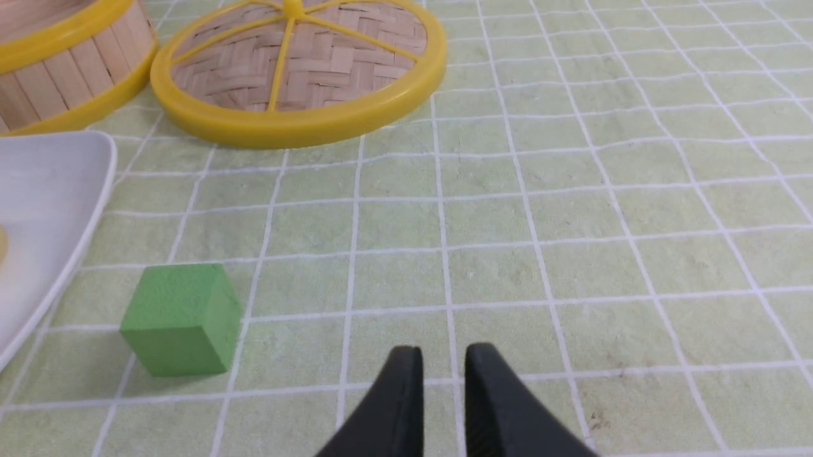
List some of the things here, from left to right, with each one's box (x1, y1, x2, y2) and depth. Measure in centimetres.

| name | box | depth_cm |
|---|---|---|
| white bowl | [0, 131, 117, 371] | 34.6 |
| woven basket | [0, 0, 157, 135] | 38.9 |
| green block | [120, 264, 243, 377] | 23.5 |
| yellow woven basket lid | [151, 0, 446, 149] | 40.6 |
| woven basket | [172, 1, 426, 112] | 40.8 |

